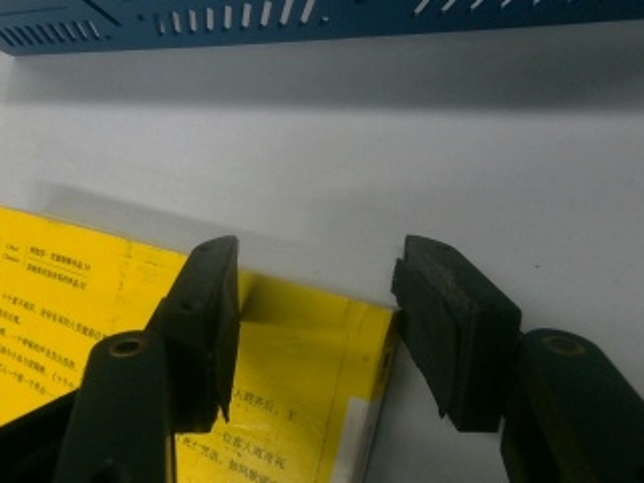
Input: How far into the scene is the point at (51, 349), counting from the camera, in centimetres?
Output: 11.5 centimetres
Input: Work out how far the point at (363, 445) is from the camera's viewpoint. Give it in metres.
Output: 0.093 metres
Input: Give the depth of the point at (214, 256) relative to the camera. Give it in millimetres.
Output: 87 millimetres
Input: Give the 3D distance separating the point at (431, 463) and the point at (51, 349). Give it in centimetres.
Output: 10.4 centimetres
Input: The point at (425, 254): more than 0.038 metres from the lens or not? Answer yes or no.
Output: yes
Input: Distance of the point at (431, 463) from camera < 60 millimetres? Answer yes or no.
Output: no
